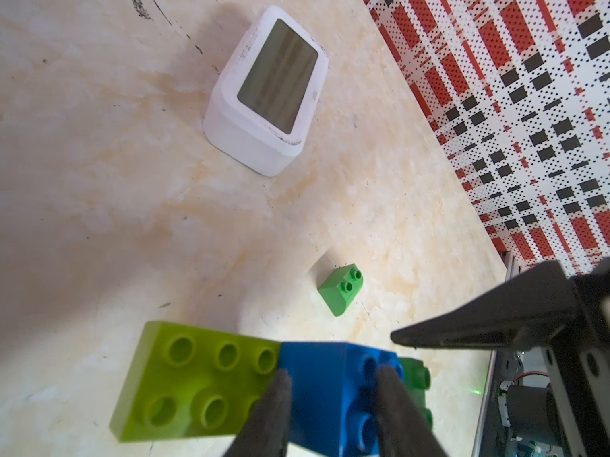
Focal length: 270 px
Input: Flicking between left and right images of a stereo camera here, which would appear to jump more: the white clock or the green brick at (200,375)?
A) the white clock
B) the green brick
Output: B)
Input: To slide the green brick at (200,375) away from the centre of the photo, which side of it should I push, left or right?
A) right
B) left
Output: A)
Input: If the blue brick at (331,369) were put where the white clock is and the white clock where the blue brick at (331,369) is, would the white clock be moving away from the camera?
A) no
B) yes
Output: A)
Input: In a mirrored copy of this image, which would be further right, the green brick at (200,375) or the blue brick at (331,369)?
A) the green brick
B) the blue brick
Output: A)
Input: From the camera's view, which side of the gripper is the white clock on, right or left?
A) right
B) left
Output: B)
